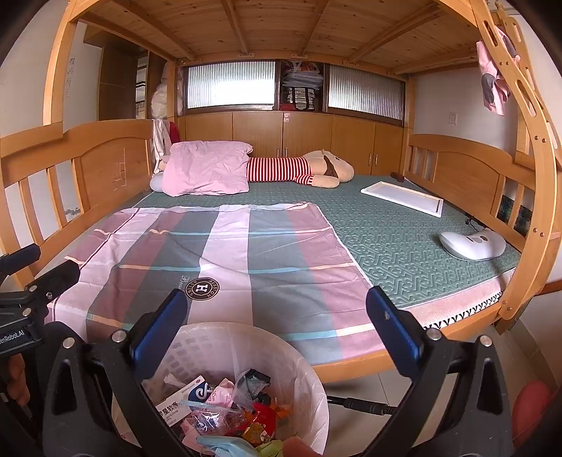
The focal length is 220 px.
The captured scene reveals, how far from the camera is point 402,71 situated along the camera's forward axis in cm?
112.5

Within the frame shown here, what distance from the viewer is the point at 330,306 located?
42.0 cm

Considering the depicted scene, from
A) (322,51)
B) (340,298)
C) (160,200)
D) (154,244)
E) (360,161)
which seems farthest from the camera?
(360,161)

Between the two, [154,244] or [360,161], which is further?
[360,161]

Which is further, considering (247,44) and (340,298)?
(247,44)

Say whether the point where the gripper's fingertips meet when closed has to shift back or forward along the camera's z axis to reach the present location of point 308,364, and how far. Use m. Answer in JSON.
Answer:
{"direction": "forward", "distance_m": 0.093}

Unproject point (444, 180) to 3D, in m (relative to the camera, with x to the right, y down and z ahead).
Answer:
(1.113, -0.321, 1.104)

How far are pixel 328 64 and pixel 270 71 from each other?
0.464 meters

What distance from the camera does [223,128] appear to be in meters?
1.470

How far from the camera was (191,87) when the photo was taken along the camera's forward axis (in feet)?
4.443

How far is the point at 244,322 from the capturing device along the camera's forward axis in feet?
1.246

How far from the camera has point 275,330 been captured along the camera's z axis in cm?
36.8

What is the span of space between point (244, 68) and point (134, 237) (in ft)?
4.776

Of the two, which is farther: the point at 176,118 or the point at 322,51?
the point at 176,118

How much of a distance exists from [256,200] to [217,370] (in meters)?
0.798

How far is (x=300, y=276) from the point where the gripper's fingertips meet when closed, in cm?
39.1

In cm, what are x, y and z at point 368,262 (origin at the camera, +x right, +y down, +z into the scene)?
(25.2, 9.6, 56.0)

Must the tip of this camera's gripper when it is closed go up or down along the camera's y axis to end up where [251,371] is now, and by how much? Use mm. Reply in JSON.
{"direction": "down", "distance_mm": 179}

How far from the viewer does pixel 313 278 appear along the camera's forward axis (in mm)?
503

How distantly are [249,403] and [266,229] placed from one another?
1.825 ft

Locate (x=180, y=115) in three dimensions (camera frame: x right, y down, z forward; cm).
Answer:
(-77.5, -88.7, 141.0)

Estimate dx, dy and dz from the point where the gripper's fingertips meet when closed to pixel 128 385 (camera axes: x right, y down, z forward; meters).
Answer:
(-0.048, 0.013, -0.088)

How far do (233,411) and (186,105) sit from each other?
185.3cm

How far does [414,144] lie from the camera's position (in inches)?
55.64

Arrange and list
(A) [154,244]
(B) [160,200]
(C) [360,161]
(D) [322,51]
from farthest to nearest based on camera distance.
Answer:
(C) [360,161] > (D) [322,51] > (B) [160,200] > (A) [154,244]

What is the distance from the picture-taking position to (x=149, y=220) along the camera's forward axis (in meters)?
0.771

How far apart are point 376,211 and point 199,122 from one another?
138.1 centimetres
